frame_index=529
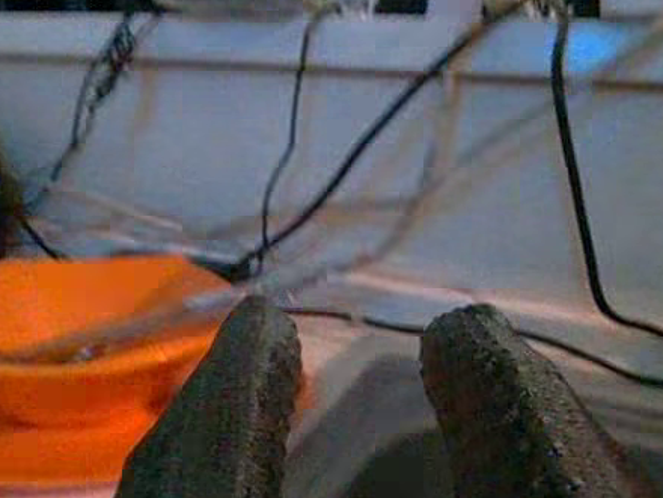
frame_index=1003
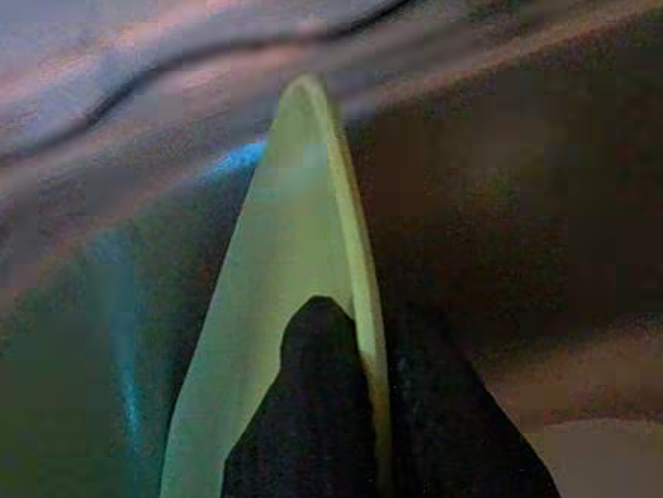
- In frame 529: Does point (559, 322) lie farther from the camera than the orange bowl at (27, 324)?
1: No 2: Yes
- 2
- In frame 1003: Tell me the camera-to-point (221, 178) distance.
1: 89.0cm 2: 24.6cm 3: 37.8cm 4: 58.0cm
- 2
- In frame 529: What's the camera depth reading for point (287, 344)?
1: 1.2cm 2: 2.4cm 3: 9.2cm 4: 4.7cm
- 3
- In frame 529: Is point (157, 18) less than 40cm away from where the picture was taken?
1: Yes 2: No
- 2
